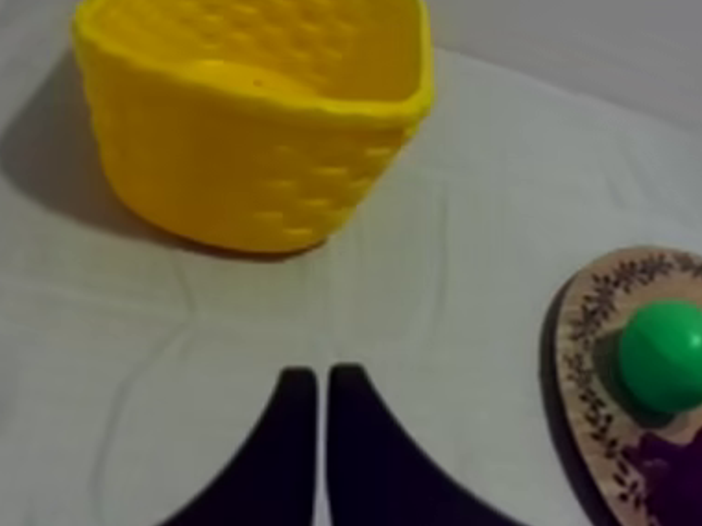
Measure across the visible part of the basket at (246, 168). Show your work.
Physical size ≈ 18.3 cm
Edges: (73, 32), (406, 143)
Size in pixels = sqrt((406 - 73)^2 + (143 - 32)^2) = 351 px
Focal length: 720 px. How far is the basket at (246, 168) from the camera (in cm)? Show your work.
Distance from the camera = focal length * physical size / size in pixels = 720 * 18.3 / 351 = 37.5 cm
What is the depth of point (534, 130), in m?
0.648
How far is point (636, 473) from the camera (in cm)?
34.7
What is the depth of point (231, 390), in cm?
34.6
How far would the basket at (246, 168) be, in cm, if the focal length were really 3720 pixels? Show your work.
Distance from the camera = focal length * physical size / size in pixels = 3720 * 18.3 / 351 = 193.9 cm
